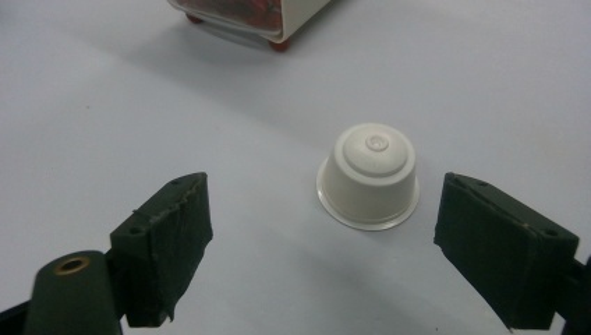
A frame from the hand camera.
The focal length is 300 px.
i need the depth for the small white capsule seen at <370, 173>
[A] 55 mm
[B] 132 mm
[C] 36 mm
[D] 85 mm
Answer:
B
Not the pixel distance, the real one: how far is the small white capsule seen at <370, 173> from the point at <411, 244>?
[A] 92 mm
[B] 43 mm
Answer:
B
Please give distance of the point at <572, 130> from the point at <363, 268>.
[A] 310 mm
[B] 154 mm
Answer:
B
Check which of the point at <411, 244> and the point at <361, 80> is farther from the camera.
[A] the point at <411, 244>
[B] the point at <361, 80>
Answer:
B
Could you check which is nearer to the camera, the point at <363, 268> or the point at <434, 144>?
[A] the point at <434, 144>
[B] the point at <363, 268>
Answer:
B
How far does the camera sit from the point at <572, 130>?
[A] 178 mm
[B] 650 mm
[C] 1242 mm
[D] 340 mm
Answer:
A
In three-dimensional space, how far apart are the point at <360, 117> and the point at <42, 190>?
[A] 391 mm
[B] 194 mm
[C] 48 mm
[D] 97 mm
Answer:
B
